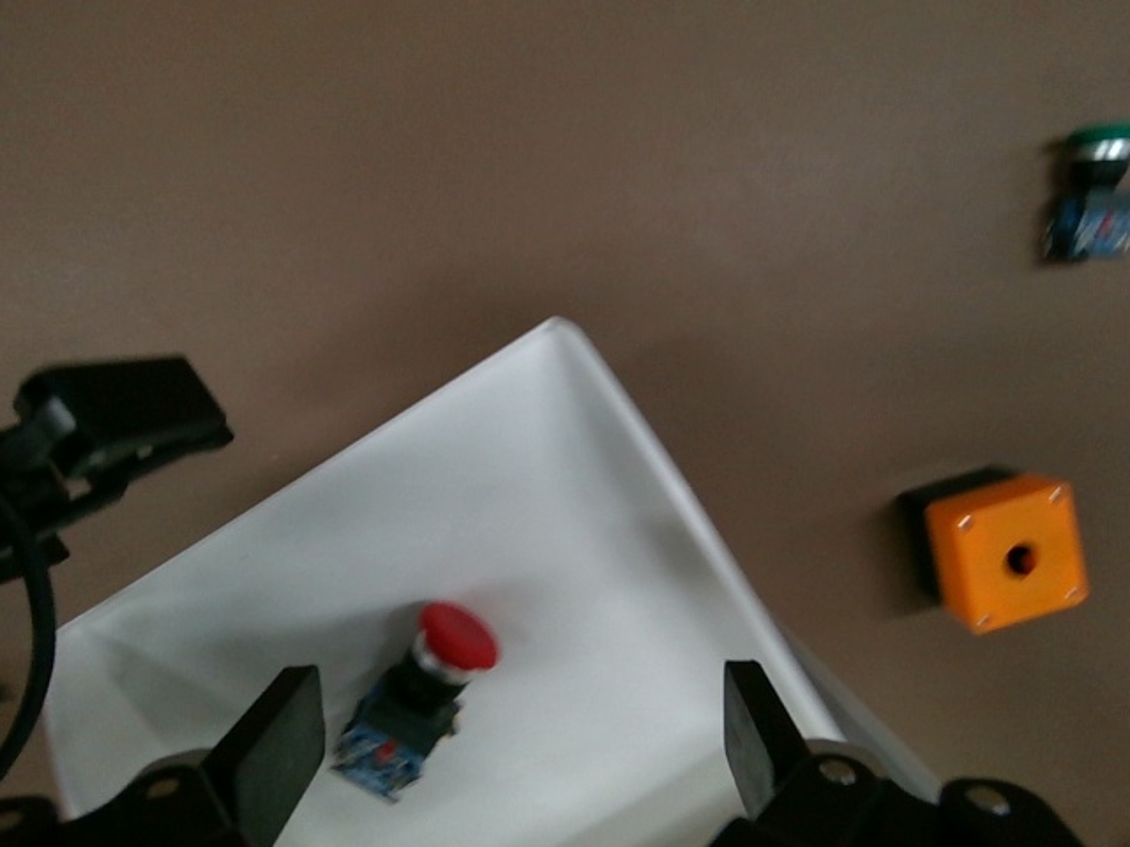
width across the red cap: 2.6 centimetres.
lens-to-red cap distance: 30.0 centimetres.
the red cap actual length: 3.9 centimetres.
